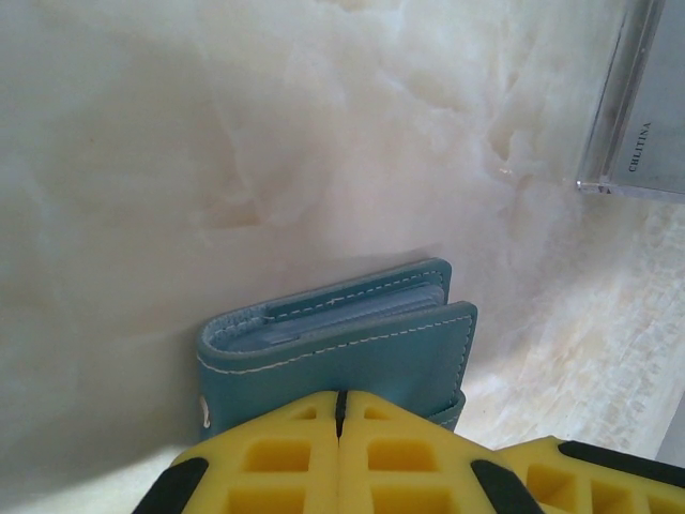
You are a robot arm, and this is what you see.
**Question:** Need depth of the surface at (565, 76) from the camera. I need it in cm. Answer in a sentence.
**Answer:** The depth of the surface at (565, 76) is 13.7cm.

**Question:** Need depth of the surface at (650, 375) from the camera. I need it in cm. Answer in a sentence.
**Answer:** The depth of the surface at (650, 375) is 36.2cm.

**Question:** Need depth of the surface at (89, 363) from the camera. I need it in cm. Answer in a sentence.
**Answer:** The depth of the surface at (89, 363) is 7.3cm.

